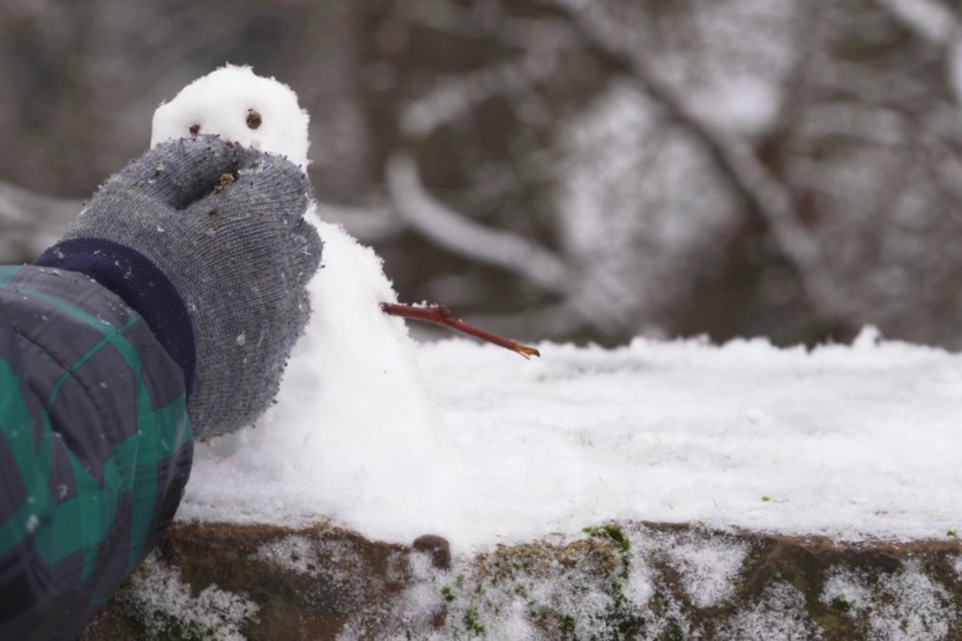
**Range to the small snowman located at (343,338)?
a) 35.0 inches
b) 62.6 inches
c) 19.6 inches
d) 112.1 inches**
a) 35.0 inches

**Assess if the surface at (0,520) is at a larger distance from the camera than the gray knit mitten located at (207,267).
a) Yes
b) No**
b) No

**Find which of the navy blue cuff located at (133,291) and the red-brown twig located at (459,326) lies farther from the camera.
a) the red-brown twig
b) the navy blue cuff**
a) the red-brown twig

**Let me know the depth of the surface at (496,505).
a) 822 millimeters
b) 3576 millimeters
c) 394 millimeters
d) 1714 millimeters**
a) 822 millimeters

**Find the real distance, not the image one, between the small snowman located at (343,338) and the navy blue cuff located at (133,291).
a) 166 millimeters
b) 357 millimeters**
a) 166 millimeters

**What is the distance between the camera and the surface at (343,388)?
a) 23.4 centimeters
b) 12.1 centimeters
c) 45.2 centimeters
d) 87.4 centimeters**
d) 87.4 centimeters

